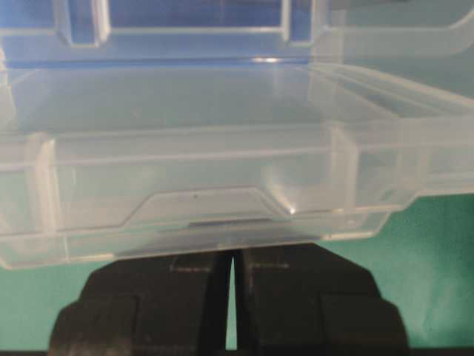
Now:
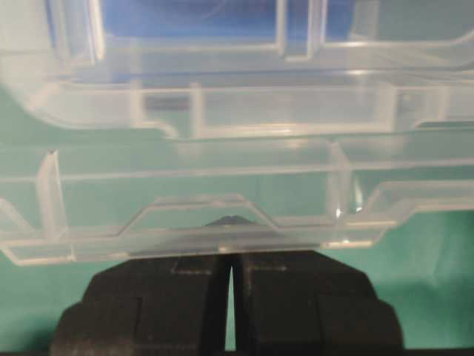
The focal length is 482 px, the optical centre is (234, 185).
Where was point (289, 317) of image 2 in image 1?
on the gripper
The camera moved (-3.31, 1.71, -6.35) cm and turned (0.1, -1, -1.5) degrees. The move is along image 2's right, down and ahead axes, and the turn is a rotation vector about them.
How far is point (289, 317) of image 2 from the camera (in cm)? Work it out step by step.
Match in image 1: it moves with the camera, so can't triangulate
Depth by eye ≈ 8.1 cm
